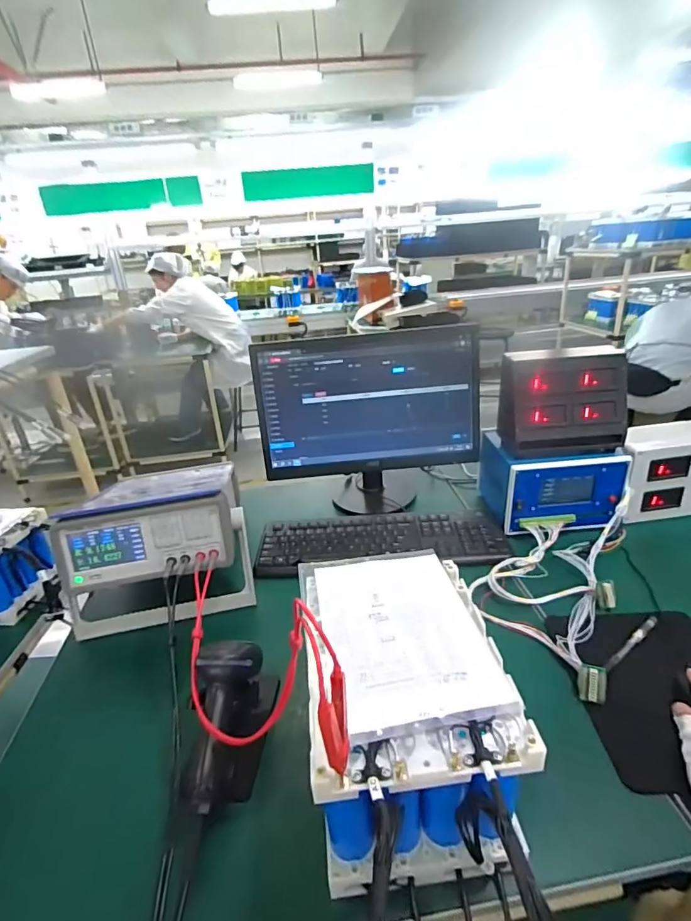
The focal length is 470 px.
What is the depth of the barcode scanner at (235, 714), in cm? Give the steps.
Edges: (232, 640), (205, 816)
True size ≈ 19.4 cm
Size in the image = √((232 − 205)² + (816 − 640)²) = 178 px
Depth = focal length × true size / size in the image = 470 × 19.4 / 178 = 51.2 cm
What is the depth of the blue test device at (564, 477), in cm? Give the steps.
Edges: (478, 482), (627, 482)
True size ≈ 28.4 cm
Size in the image = 627 − 478 = 149 px
Depth = focal length × true size / size in the image = 470 × 28.4 / 149 = 89.6 cm
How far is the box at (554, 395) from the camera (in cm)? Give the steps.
Edges: (498, 404), (626, 404)
True size ≈ 22.6 cm
Size in the image = 626 − 498 = 128 px
Depth = focal length × true size / size in the image = 470 × 22.6 / 128 = 83.0 cm
